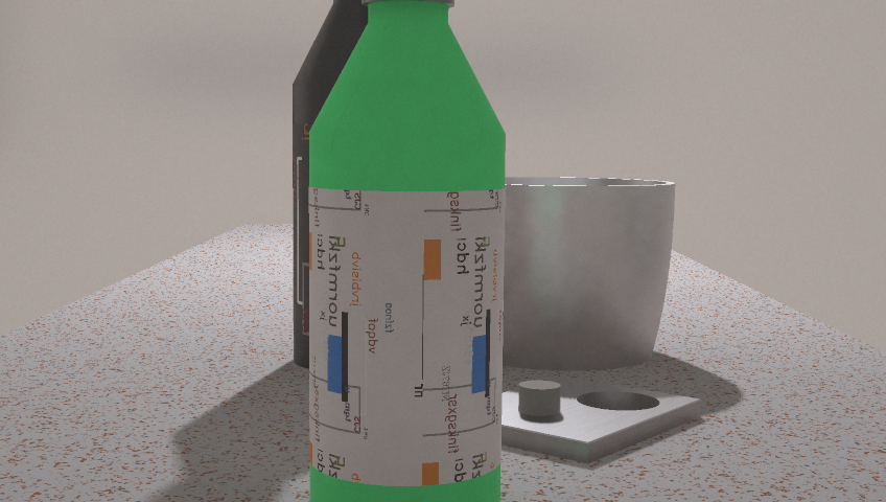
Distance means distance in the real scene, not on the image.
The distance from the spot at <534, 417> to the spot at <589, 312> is 13.6 cm.
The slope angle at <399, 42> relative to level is 61°.
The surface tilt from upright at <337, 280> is 0°.
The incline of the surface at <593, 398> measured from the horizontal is 90°.
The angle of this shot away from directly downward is 84°.
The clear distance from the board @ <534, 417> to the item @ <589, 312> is 4.9 cm.
